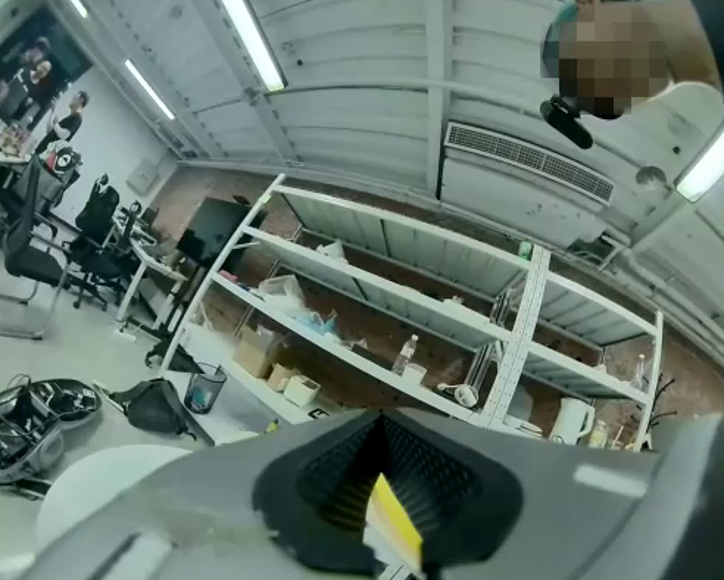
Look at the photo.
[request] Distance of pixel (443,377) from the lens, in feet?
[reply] 4.8 feet
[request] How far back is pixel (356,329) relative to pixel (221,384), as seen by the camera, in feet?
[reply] 1.7 feet
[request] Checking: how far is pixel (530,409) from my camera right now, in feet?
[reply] 3.6 feet
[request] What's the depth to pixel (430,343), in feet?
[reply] 5.1 feet
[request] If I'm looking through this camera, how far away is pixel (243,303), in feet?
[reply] 6.5 feet
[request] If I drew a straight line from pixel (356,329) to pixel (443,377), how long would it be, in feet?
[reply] 2.4 feet
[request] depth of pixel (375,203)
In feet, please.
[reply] 6.9 feet
